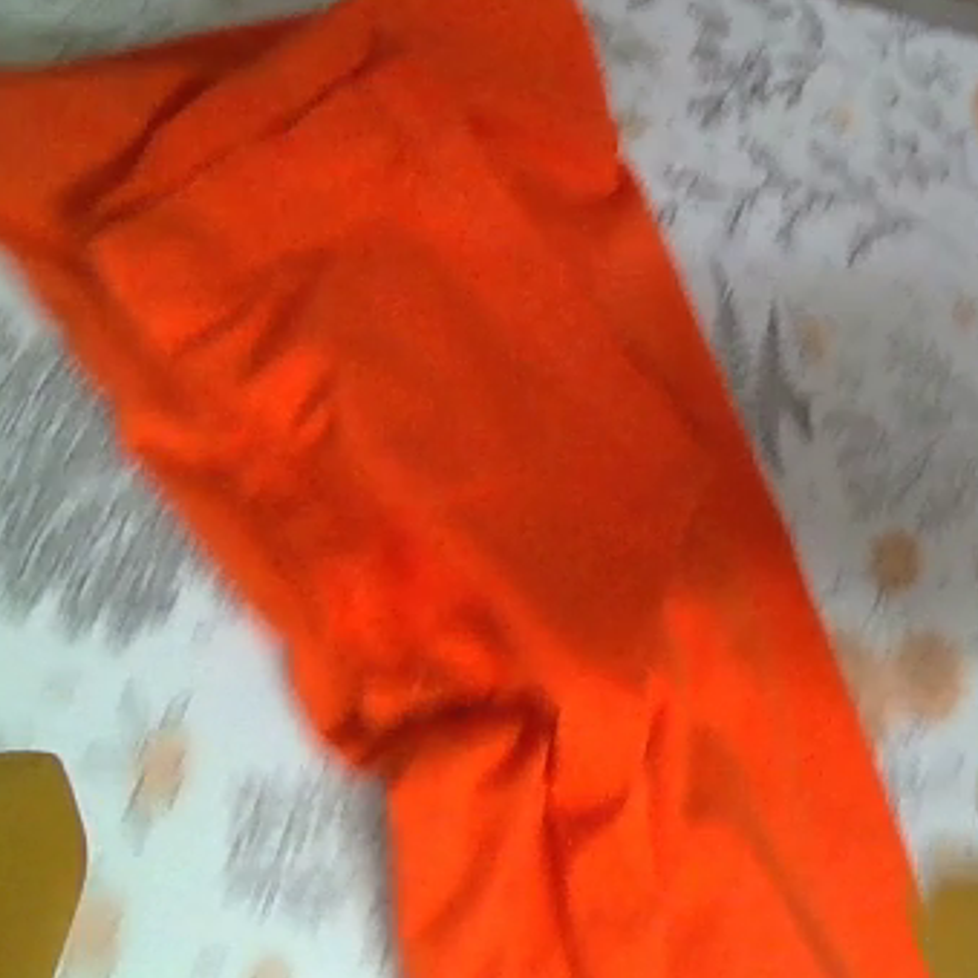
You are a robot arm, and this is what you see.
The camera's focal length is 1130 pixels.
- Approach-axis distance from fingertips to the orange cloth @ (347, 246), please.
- I'd say 22.0 centimeters.
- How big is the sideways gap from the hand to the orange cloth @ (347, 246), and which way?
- For the orange cloth @ (347, 246): 7.5 centimeters to the left.
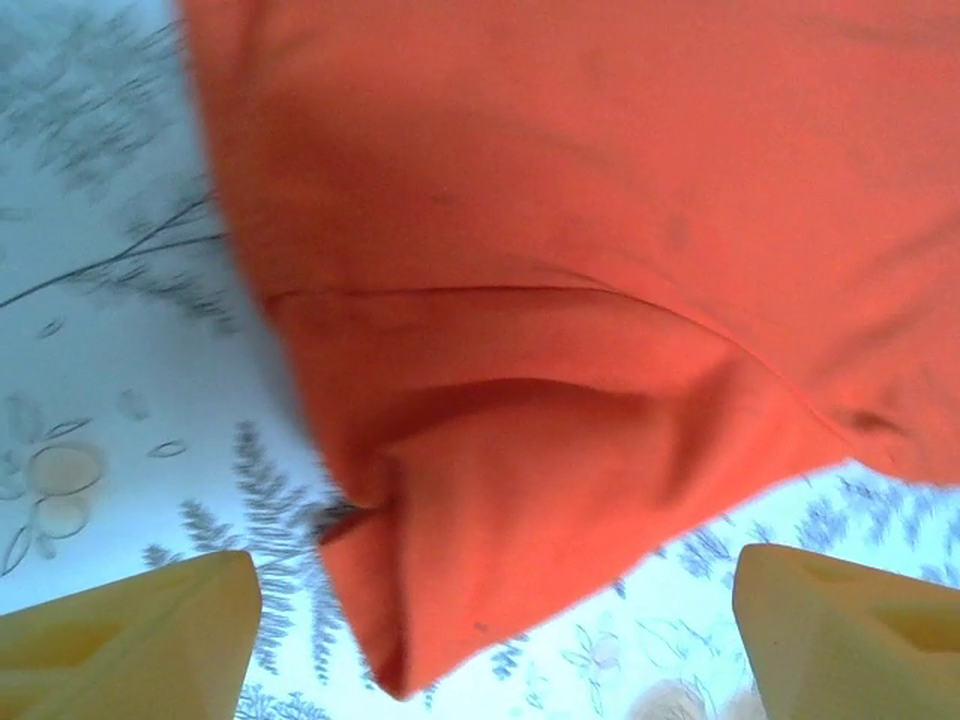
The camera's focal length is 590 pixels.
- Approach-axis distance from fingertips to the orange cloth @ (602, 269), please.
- I'd say 9.9 centimeters.
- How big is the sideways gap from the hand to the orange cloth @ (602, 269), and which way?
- For the orange cloth @ (602, 269): 3.3 centimeters to the right.
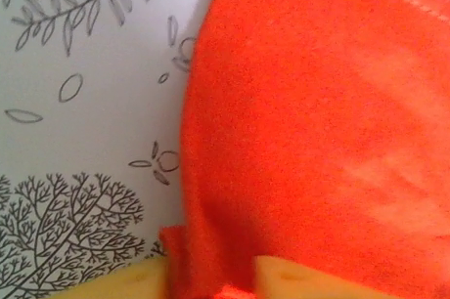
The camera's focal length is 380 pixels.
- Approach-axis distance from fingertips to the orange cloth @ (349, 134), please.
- I'd say 2.8 centimeters.
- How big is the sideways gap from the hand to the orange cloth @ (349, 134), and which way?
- For the orange cloth @ (349, 134): 3.9 centimeters to the right.
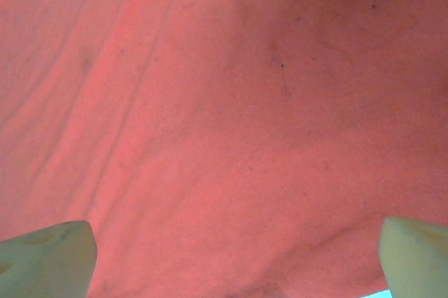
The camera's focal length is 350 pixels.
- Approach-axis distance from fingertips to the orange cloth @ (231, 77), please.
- I'd say 13.1 centimeters.
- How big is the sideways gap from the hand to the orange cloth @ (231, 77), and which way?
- For the orange cloth @ (231, 77): 0.1 centimeters to the left.
